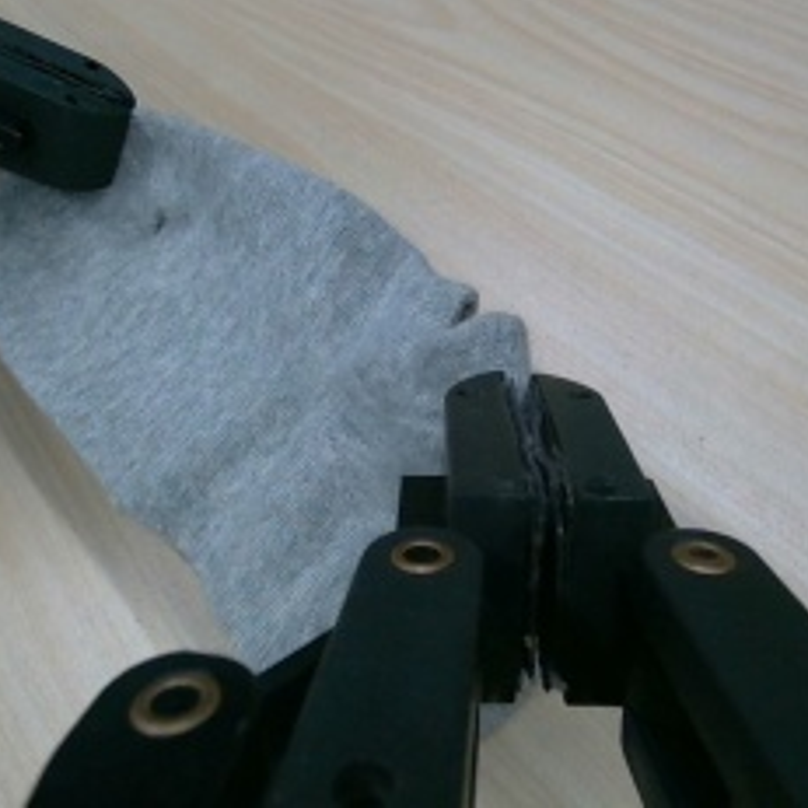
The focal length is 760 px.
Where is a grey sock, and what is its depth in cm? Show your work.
Location: (166, 267)
Edge pixels: (102, 479), (330, 186)
Size in pixels = √((330 - 102)² + (479 - 186)²) = 371 px
True size ≈ 8.2 cm
Depth = focal length × true size / size in pixels = 760 × 8.2 / 371 = 16.8 cm
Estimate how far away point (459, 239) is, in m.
0.216
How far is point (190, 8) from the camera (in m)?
0.301
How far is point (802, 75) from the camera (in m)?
0.231
